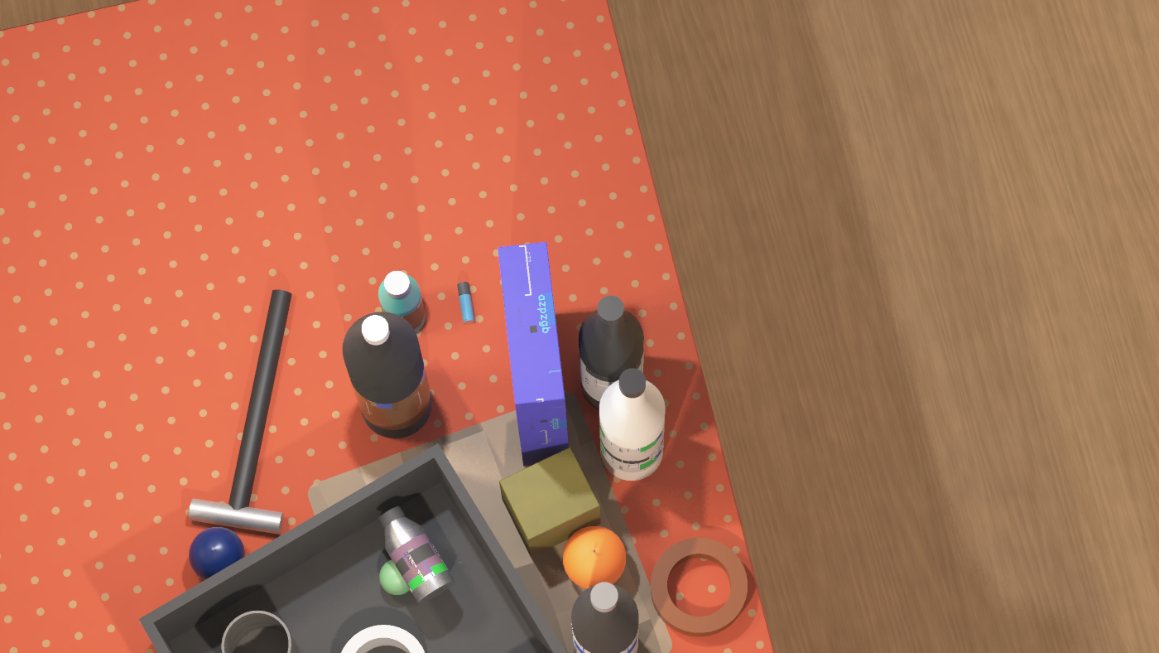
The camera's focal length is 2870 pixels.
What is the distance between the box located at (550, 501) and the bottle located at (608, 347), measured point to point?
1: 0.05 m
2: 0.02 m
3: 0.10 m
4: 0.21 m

4

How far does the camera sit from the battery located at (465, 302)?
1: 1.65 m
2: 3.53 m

2

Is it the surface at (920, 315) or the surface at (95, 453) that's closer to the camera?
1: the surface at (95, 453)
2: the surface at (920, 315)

1

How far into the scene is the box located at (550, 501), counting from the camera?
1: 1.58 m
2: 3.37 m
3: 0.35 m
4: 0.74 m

2

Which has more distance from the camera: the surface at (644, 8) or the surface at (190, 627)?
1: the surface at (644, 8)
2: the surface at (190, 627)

1

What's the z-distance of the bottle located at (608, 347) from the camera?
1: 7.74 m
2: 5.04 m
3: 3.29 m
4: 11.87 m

3

